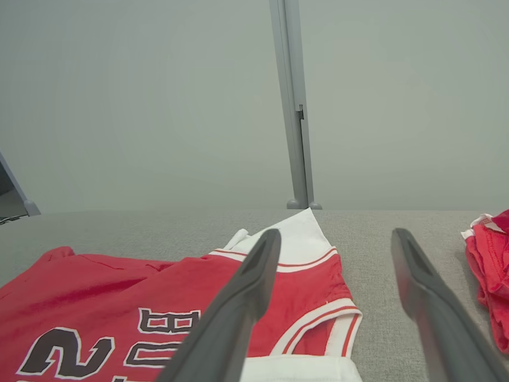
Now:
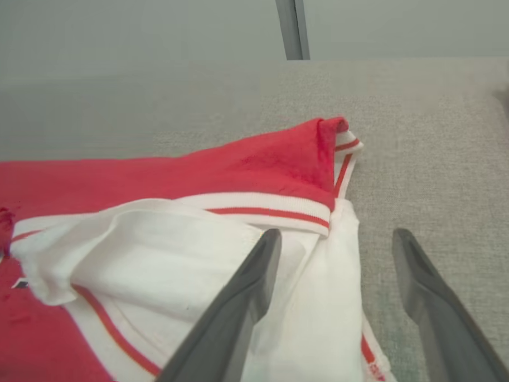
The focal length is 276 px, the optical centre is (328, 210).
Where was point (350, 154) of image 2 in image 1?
[355, 319]
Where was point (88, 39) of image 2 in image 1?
[129, 171]
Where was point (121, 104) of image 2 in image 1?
[172, 253]
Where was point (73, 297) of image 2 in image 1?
out of view
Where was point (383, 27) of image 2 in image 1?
[372, 175]
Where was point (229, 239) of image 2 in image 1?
out of view
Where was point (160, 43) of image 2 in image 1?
[191, 178]
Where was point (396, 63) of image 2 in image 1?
[383, 223]
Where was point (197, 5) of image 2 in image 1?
[226, 154]
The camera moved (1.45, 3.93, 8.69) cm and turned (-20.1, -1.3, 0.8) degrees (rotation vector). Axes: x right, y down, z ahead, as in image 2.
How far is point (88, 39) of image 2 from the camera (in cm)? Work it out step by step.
In image 1: (129, 171)
Lens distortion: too large to triangulate
Depth by eye: about 67.5 cm
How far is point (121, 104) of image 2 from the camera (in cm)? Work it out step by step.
In image 1: (172, 253)
Lens distortion: small
Without the rotation = (172, 253) rotated by (20.1, 1.3, -0.8) degrees = (179, 157)
Shift in x = 179 - 121 = 58 px
Pixels from centre = 179 - 328 = -149 px
Depth = (focal length * move right - pixels from centre * move ahead) / shift = (276 * 1.45 - (-149) * 8.69) / 58 = (400.2 - (-1294.81)) / 58 = 1695.01 / 58 = 29.2 cm
